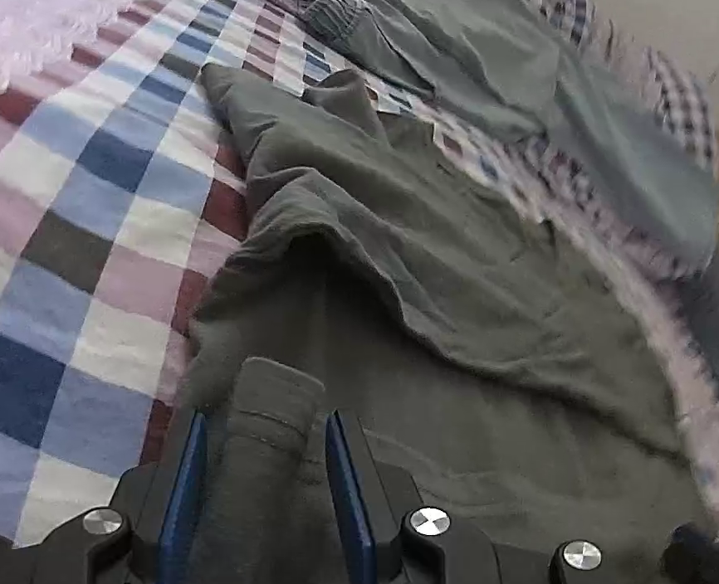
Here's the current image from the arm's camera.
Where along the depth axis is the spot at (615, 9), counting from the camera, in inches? Approx. 47.3 inches
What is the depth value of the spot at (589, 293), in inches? Approx. 17.8 inches
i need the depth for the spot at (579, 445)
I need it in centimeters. Approx. 24.1 centimeters
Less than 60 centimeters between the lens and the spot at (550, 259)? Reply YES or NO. YES
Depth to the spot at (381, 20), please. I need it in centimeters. Approx. 52.9 centimeters
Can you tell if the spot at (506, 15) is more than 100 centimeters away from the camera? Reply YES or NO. NO
